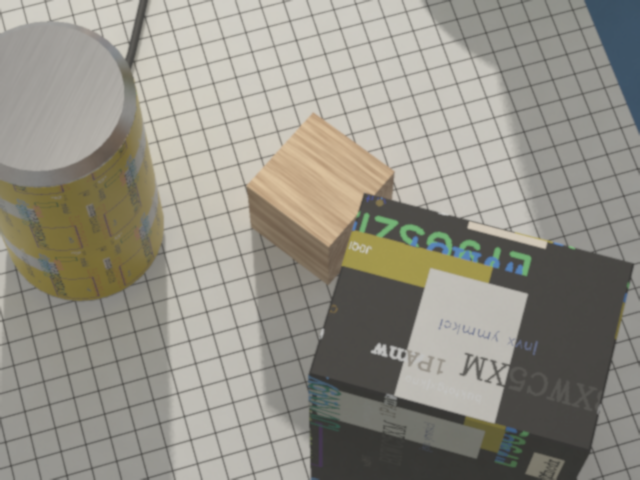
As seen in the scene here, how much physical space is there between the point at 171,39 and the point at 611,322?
0.291 m

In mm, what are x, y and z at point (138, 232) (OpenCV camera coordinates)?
(-71, -3, 666)

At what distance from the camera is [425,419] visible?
0.533 meters

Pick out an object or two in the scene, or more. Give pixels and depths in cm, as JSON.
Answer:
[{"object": "box", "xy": [461, 351], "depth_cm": 52.9}]

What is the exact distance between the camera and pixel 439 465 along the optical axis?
576mm

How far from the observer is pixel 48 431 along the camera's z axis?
0.680 meters

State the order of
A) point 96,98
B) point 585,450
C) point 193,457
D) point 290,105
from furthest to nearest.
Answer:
point 290,105, point 193,457, point 96,98, point 585,450

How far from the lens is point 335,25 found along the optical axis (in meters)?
0.752

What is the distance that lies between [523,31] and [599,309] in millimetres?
245

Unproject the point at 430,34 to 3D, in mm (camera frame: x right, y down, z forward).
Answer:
(49, -91, 750)

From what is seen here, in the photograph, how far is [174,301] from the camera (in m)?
0.702

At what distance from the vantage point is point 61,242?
639 mm

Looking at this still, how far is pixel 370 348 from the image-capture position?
0.529 m

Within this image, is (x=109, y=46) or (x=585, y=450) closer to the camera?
(x=585, y=450)

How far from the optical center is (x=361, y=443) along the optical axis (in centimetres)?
57.9

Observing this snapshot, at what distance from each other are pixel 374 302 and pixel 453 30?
0.247 metres

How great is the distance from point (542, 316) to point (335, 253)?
162mm
